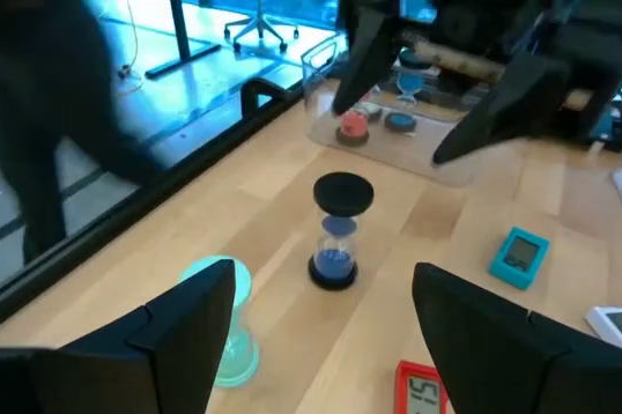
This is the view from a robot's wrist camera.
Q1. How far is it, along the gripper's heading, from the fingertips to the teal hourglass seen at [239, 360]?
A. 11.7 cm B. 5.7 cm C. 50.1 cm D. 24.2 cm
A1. A.

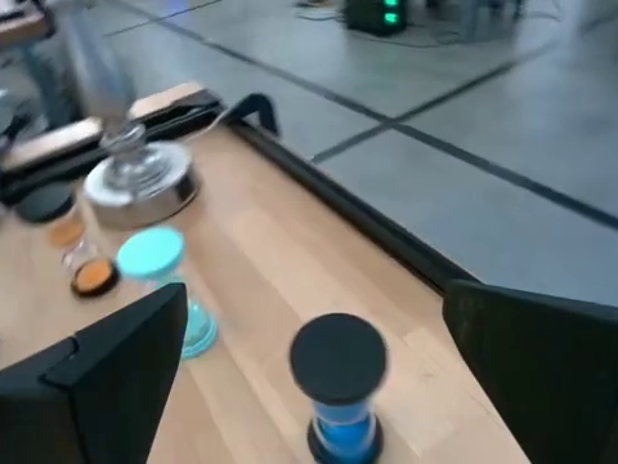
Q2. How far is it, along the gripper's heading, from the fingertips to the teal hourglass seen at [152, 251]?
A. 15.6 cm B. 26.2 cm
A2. A.

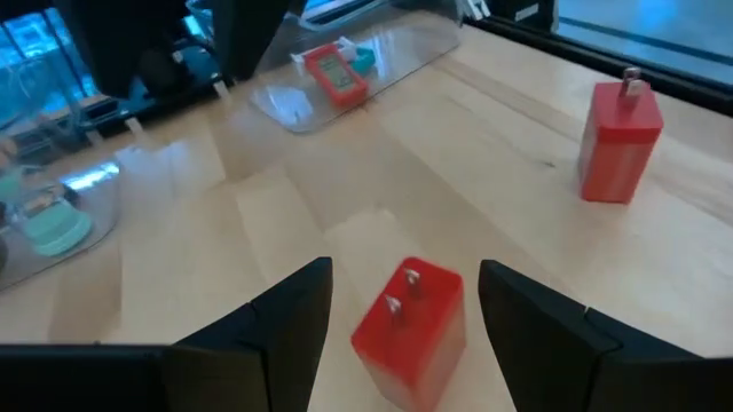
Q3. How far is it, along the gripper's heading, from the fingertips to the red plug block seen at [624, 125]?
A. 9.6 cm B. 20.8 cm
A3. A.

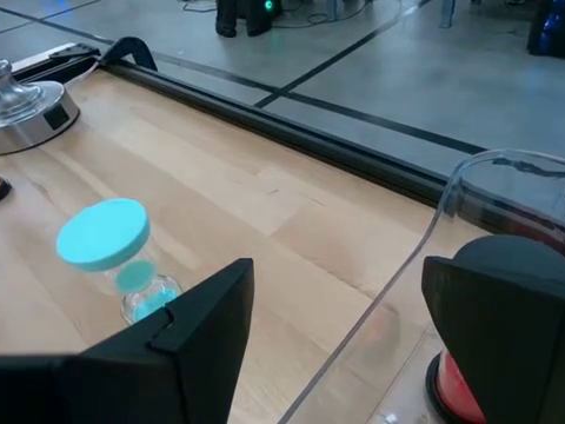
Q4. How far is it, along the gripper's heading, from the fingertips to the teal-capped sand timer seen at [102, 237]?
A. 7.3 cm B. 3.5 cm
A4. A.

